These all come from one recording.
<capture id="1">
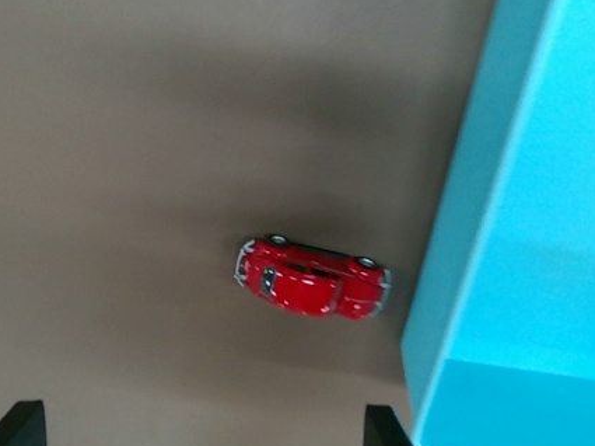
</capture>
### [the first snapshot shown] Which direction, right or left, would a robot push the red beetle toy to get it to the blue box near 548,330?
Right

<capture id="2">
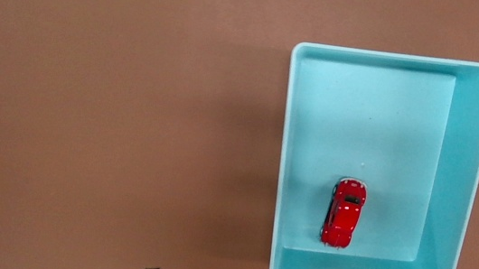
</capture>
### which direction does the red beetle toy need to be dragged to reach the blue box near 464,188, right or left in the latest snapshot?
Right

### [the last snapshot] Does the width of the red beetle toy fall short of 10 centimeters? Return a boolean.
True

